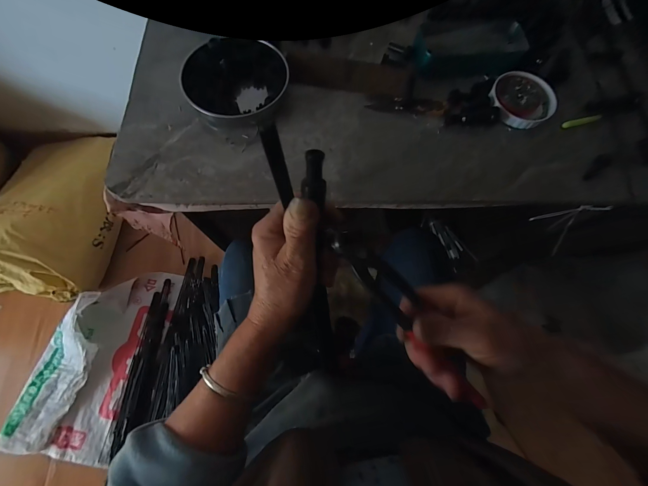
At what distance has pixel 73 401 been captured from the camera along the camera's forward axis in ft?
3.05

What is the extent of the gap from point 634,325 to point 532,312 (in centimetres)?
21.3

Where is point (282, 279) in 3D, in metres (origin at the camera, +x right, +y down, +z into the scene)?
(-0.032, 0.029, 0.213)

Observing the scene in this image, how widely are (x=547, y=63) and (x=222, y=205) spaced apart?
1.802ft

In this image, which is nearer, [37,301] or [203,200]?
[203,200]

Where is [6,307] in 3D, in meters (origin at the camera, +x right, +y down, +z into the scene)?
(-1.169, 0.240, 1.012)

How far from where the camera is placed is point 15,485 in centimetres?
93.7

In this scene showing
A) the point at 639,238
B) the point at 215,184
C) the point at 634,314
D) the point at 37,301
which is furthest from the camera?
the point at 37,301

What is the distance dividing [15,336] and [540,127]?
167.5cm

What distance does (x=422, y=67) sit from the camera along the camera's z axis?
39.9cm

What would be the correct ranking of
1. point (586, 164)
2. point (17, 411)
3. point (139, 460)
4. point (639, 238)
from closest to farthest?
point (139, 460) < point (586, 164) < point (639, 238) < point (17, 411)

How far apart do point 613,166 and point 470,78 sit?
0.747 feet

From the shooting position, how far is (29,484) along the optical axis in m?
0.94

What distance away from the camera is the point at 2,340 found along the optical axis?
1.01 meters

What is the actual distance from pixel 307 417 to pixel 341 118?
0.40 m

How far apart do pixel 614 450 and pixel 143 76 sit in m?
0.69

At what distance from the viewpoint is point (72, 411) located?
0.93m

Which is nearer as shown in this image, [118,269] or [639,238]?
[639,238]

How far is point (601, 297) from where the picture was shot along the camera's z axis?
2.466 feet

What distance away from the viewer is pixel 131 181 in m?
0.34

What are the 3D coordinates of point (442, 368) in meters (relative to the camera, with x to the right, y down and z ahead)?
(0.095, 0.101, 0.220)

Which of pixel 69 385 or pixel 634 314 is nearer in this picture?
pixel 634 314

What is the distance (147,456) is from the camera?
207 mm
